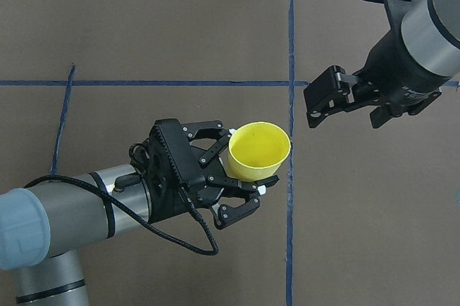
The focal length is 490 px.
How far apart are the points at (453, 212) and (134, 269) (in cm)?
52.6
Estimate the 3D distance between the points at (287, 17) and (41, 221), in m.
0.608
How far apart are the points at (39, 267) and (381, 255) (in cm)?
48.6
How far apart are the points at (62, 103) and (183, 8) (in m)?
0.284
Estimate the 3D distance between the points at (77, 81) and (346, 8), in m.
0.521
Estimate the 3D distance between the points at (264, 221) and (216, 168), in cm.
21.4
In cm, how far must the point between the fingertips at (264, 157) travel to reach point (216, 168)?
8.0
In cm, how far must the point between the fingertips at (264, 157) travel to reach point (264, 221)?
17.0
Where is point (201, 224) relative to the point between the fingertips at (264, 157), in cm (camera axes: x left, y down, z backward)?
11.3, 11.4, -13.3
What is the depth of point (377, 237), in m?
0.800
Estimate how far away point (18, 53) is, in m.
0.917
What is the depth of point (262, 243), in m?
0.794
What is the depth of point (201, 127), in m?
0.638
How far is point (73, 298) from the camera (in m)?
0.571
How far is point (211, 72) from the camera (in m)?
0.901
